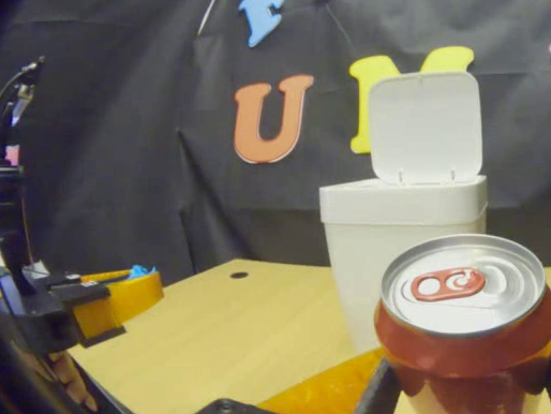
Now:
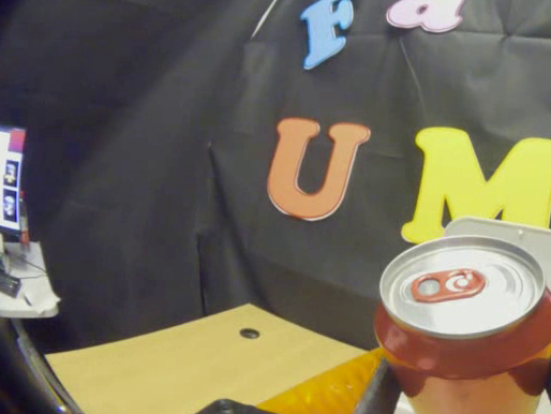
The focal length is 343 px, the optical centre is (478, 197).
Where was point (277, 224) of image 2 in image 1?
[247, 174]
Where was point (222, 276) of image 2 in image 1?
[207, 239]
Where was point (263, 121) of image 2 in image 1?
[220, 97]
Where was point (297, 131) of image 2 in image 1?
[252, 94]
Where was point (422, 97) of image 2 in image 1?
[350, 41]
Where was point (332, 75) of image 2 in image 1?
[274, 44]
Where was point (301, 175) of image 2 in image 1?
[261, 127]
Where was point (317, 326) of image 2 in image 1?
[298, 255]
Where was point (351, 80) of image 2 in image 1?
[290, 44]
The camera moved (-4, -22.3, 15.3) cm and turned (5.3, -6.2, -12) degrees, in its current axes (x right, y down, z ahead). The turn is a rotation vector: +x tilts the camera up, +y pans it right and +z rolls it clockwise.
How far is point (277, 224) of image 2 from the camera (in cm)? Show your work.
Match in image 1: (247, 174)
Lens distortion: too large to triangulate
Estimated depth ≈ 82.6 cm
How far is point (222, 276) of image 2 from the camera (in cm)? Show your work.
Match in image 1: (207, 239)
Lens distortion: too large to triangulate
Estimated depth ≈ 85.2 cm
